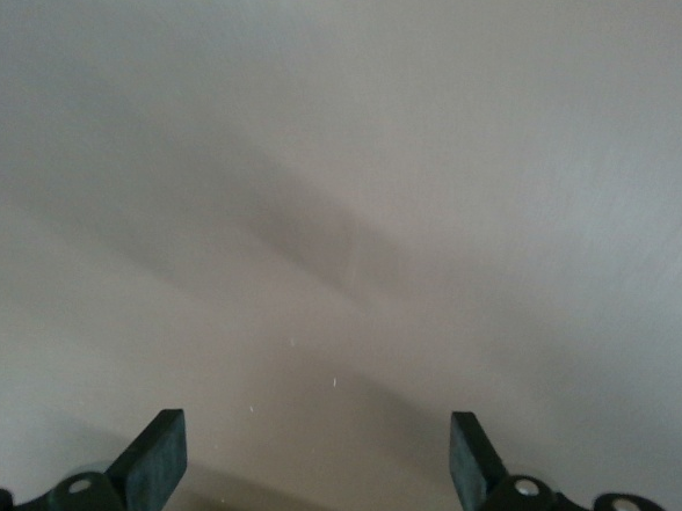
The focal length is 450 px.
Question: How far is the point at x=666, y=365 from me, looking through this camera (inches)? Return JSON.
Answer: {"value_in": 9.4}

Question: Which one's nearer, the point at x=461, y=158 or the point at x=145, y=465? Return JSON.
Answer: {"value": "point at x=145, y=465"}

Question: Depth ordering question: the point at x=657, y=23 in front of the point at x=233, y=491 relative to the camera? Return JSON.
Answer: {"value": true}

